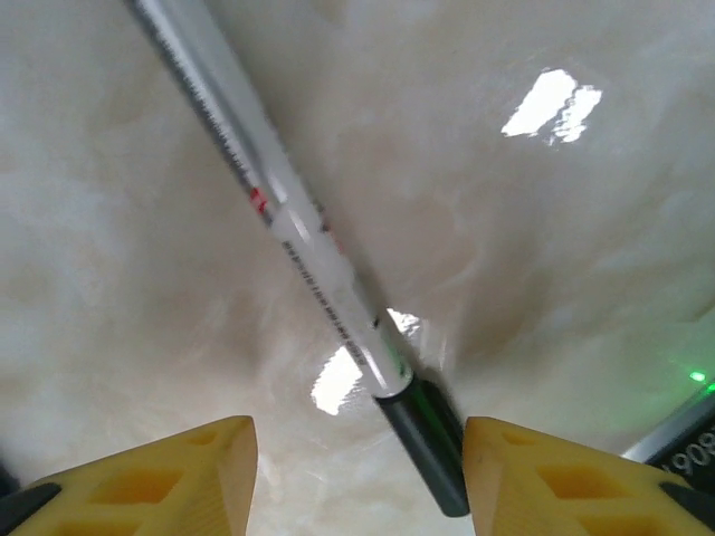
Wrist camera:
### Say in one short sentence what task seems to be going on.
The gripper seems to be lining up to pick up a pen or marker from a shiny surface.

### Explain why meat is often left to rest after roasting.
Resting helps the meat keep more of its juices when it is cut.

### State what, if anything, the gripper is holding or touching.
Nothing clearly held; right finger beside the marker's dark end

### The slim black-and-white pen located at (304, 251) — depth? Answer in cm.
8.4 cm

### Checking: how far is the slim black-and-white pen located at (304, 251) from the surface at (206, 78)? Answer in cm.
3.4 cm

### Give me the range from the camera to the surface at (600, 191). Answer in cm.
8.3 cm

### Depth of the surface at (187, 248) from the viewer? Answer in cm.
9.1 cm

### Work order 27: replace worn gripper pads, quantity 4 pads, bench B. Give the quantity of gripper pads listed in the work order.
4 pads

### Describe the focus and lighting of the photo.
Slightly blurry, with bright glare spots

